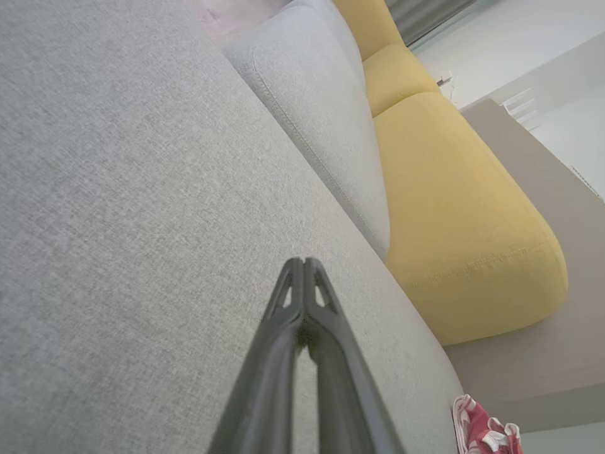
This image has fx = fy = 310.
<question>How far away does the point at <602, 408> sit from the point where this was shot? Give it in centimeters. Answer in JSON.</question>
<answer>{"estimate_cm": 69.0}</answer>
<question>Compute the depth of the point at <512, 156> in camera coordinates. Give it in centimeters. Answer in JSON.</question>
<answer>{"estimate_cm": 128.8}</answer>
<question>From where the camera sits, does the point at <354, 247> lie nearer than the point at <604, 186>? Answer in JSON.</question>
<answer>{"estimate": true}</answer>
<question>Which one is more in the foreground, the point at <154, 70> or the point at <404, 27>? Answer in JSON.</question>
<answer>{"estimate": "point at <154, 70>"}</answer>
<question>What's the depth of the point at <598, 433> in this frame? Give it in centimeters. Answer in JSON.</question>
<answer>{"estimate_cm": 71.9}</answer>
